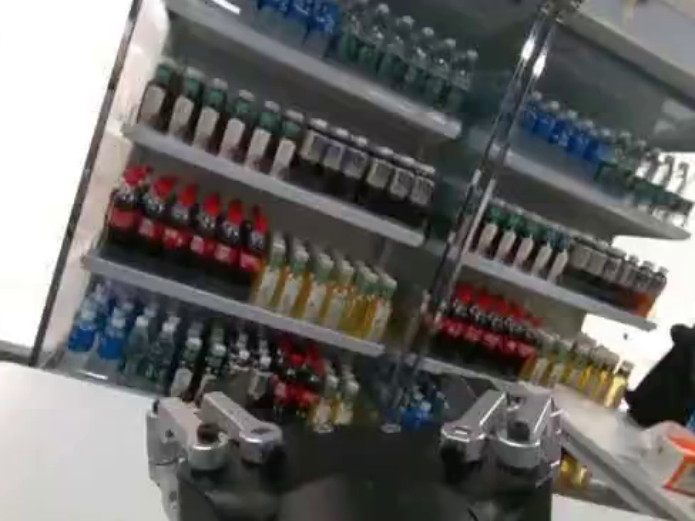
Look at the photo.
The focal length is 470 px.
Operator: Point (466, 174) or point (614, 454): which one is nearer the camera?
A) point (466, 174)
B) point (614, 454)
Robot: B
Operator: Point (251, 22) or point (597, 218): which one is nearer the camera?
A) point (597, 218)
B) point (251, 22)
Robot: B
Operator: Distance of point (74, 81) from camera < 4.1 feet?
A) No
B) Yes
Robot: A
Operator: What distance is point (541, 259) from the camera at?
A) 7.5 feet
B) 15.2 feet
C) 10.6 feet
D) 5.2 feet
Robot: D
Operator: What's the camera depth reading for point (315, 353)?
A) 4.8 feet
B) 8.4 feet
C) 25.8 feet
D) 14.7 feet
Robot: A
